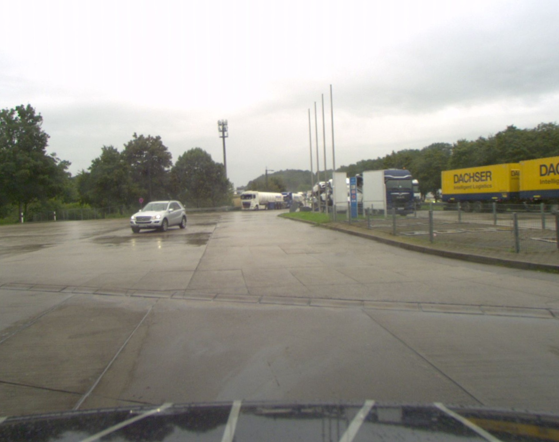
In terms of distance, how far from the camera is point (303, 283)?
7861mm

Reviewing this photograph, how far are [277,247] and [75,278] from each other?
22.9 feet

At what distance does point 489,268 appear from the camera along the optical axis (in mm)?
9135

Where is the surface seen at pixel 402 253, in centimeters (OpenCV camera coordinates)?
(355, 93, 1221)

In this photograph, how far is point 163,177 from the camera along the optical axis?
58044 millimetres

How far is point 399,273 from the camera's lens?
893cm

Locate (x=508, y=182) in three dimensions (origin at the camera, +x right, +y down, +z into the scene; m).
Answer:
(17.50, -3.09, 32.48)

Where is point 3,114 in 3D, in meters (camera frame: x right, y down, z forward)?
(-29.80, -11.37, 38.74)

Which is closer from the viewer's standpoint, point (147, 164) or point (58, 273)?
point (58, 273)

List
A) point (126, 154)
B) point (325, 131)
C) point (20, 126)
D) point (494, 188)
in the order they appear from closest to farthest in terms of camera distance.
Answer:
point (325, 131) < point (494, 188) < point (20, 126) < point (126, 154)

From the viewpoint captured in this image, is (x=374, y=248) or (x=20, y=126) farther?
(x=20, y=126)

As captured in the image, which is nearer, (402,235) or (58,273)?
(58,273)

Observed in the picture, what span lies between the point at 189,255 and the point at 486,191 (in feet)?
99.3

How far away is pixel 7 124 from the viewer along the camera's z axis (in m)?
38.0

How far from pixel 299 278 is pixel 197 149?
198 ft

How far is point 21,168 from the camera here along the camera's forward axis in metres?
38.2

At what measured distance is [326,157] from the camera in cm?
3201

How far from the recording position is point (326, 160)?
105 feet

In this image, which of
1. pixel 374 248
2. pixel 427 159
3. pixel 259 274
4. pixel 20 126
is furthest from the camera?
pixel 427 159

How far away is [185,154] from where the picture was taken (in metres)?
64.4

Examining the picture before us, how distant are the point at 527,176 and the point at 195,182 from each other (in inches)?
1749

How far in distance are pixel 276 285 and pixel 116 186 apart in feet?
171

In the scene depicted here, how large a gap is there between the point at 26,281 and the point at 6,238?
52.3ft
